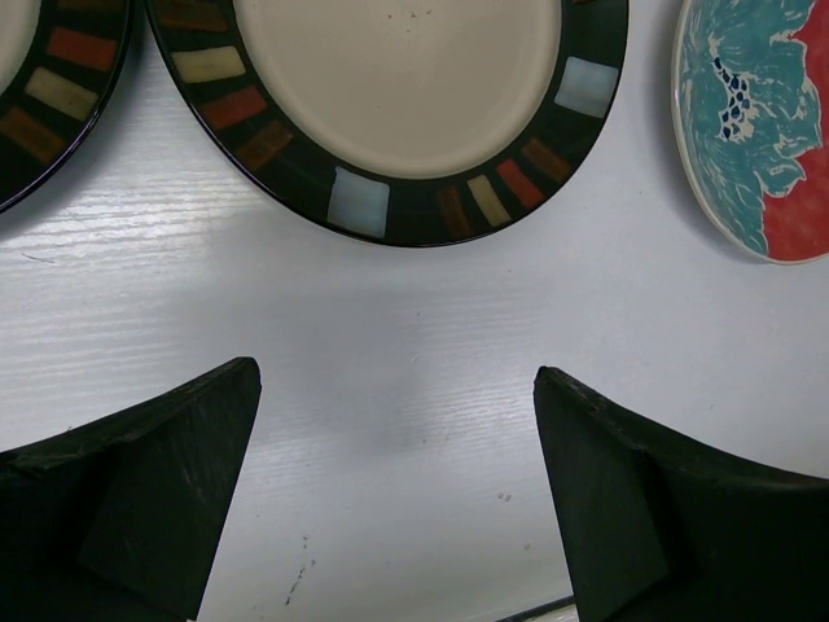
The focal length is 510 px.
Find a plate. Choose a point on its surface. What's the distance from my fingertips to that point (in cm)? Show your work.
Where the fingertips would meet: pixel (393, 372), depth: about 14.9 cm
Plate: pixel (409, 122), depth: about 24.3 cm
Ahead = object depth - fingertip depth = 24.3 - 14.9 = 9.4 cm
Right of the fingertips: about 0.4 cm
Down from the fingertips: about -10.9 cm
Straight-line distance = sqrt(ahead^2 + right^2 + down^2) = sqrt(9.4^2 + 0.4^2 + (-10.9)^2) = 14.4 cm
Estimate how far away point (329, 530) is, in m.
0.270
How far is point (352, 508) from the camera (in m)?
0.273
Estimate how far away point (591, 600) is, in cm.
9.9
